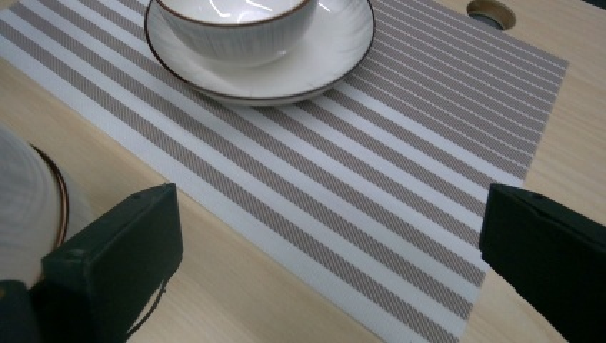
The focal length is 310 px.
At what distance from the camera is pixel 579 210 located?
219 mm

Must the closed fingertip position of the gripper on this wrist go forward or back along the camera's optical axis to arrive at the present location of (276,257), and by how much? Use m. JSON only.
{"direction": "forward", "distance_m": 0.082}

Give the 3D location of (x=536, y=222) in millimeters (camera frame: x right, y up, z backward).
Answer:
(53, -12, -70)

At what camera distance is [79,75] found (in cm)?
25.2

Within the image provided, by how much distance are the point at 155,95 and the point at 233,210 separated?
0.119m

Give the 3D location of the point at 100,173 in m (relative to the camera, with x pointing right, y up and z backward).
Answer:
(-0.140, -0.002, -0.214)

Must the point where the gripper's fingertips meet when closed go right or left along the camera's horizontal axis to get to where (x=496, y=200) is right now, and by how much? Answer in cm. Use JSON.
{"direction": "right", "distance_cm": 4.3}

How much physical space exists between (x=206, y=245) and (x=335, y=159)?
4.17 inches

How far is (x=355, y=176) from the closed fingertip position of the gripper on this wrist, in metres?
0.114

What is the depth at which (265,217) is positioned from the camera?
0.206m

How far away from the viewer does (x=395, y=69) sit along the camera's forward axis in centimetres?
27.2

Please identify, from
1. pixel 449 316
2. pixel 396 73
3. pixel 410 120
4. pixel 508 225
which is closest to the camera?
pixel 508 225

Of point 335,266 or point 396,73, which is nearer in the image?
point 335,266

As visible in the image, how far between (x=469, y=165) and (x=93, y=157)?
0.274 metres

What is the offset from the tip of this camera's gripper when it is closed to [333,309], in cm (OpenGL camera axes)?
(1.0, -7.5, -7.0)

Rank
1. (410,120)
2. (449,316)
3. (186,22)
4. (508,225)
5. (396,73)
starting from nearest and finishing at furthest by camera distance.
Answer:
1. (508,225)
2. (449,316)
3. (186,22)
4. (410,120)
5. (396,73)

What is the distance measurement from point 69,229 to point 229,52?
0.150 metres

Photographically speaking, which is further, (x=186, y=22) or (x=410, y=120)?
(x=410, y=120)

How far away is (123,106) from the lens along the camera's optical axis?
0.240m

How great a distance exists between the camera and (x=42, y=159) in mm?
141

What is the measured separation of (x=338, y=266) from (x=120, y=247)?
0.151 m

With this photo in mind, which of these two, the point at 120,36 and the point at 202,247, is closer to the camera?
the point at 202,247

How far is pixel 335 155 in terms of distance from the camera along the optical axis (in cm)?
22.9

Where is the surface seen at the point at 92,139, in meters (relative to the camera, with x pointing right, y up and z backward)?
(-0.154, 0.023, -0.226)

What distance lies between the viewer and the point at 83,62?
0.259 m

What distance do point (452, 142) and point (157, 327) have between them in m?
0.236

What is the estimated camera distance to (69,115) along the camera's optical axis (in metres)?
0.235
